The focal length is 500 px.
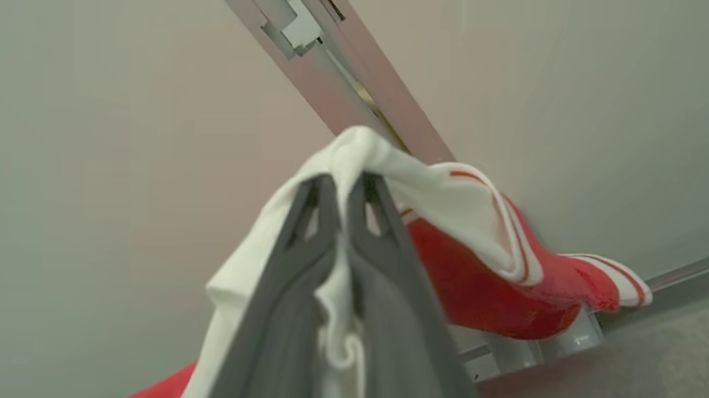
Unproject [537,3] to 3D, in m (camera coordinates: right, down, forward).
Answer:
(0.134, -0.142, 0.359)

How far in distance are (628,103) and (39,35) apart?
489 mm

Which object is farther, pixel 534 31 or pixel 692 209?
pixel 692 209

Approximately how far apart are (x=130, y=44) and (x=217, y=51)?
0.249 ft

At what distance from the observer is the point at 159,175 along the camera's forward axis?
471 millimetres

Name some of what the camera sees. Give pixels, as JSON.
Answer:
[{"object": "garment", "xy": [448, 208]}]

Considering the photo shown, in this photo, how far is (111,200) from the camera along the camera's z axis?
49.4cm

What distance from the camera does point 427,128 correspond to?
42.6cm

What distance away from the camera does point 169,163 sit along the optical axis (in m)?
0.464

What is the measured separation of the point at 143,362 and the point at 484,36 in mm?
544

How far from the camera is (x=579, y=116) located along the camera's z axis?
0.406 m

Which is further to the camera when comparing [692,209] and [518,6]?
[692,209]

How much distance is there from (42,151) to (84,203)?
6.6 cm

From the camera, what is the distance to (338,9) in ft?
1.234

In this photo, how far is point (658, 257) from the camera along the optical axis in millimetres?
477

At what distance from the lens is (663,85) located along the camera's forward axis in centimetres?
38.4

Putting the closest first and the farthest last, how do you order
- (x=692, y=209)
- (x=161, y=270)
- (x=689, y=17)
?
(x=689, y=17)
(x=692, y=209)
(x=161, y=270)

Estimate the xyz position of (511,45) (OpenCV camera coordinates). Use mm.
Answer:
(119, -117, 379)
